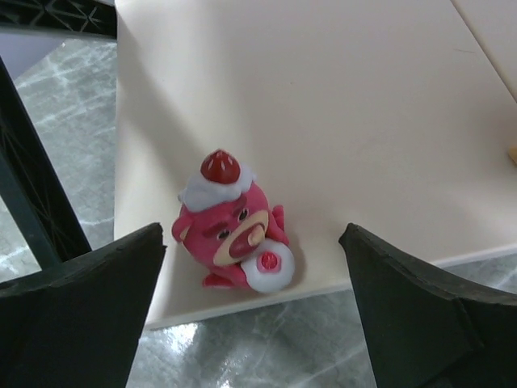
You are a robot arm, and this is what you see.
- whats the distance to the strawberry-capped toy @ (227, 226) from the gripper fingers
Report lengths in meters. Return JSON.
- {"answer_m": 0.040}
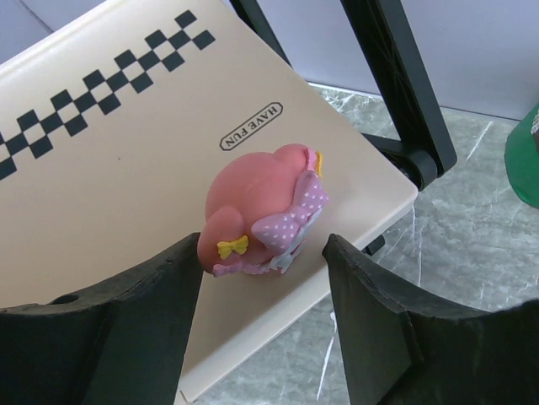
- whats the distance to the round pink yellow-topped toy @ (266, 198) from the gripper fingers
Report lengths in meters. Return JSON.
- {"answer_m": 0.047}
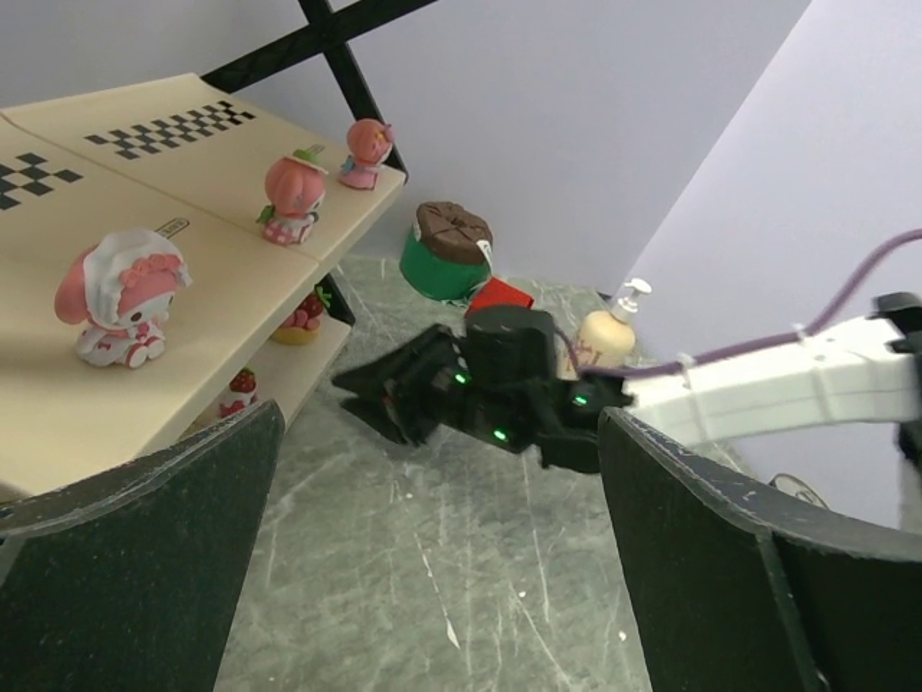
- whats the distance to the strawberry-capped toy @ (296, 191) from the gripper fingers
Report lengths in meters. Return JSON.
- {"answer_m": 0.263}
